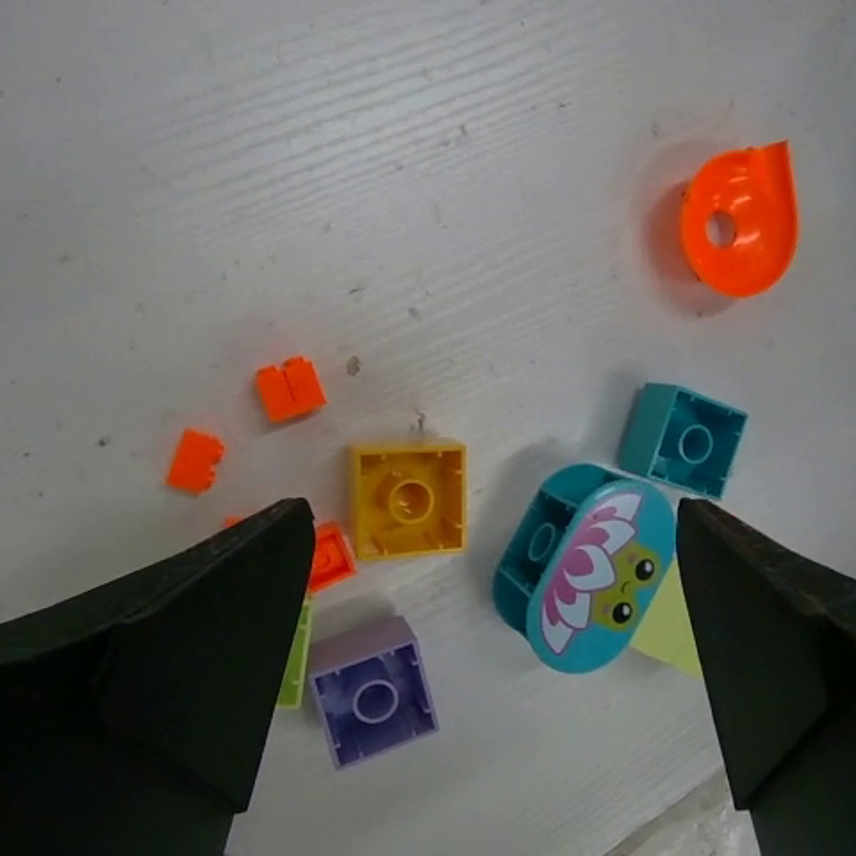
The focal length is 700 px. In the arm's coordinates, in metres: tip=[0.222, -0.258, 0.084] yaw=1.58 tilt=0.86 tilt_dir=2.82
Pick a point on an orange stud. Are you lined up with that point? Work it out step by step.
Orange stud: at (200, 450)
Spot straight below the gripper: (428, 479)
Offset right in the image ≈ -0.061 m
Offset up in the image ≈ 0.011 m
Image right, in the arm's axes = (cos(yaw), sin(yaw)) = (cos(1.58), sin(1.58)) = (-0.009, 1.000)
Image up, in the arm's axes = (-sin(yaw), cos(yaw)) = (-1.000, -0.009)
Move = offset right · image right + offset up · image up = -0.061 · (-0.009, 1.000) + 0.011 · (-1.000, -0.009) = (-0.010, -0.061) m
Target = tip + move = (0.222, -0.258) + (-0.010, -0.061) = (0.212, -0.319) m
Distance to move = √((-0.010)² + (-0.061)²) = 0.062 m
Lined up (within 0.02 m)? 0.062 ≥ 0.02, so no
